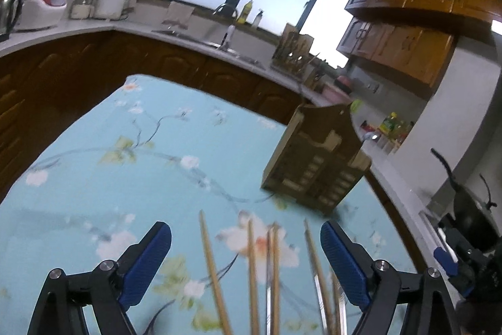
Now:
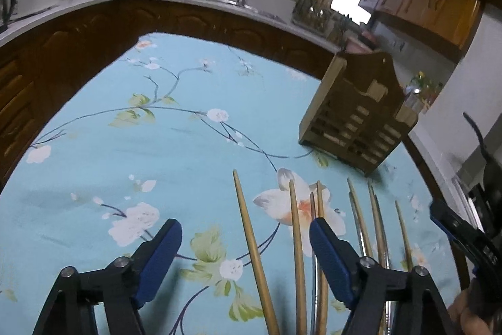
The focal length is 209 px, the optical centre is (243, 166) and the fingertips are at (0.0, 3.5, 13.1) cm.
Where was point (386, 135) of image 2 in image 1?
[342, 180]
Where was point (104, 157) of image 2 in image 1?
[93, 190]
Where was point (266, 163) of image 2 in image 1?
[229, 205]
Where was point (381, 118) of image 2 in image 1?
[336, 165]
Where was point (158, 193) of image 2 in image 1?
[137, 224]
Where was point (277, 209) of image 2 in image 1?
[235, 244]
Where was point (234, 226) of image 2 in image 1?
[198, 255]
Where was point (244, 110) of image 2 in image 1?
[214, 156]
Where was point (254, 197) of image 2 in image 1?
[215, 234]
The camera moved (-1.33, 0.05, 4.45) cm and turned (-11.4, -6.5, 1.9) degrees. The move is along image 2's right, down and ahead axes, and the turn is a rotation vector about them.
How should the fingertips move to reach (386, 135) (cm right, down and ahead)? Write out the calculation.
In image 1: (342, 180)
Lens distortion: too large to triangulate
Depth ≈ 25.1 cm
Right of the camera ≈ 21.0 cm
Down from the camera ≈ -4.4 cm
Offset = (right, down, depth) − fingertips = (21.0, -4.4, 25.1) − (0.0, 3.5, 13.1) = (21.0, -7.9, 12.0) cm
Between the fingers? no
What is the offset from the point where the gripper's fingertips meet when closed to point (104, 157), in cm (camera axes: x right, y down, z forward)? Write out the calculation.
In image 1: (93, 190)
Lens distortion: too large to triangulate
Depth ≈ 17.4 cm
Right of the camera ≈ -13.9 cm
Down from the camera ≈ -0.8 cm
Offset = (right, down, depth) − fingertips = (-13.9, -0.8, 17.4) − (0.0, 3.5, 13.1) = (-13.9, -4.3, 4.3) cm
Between the fingers? no
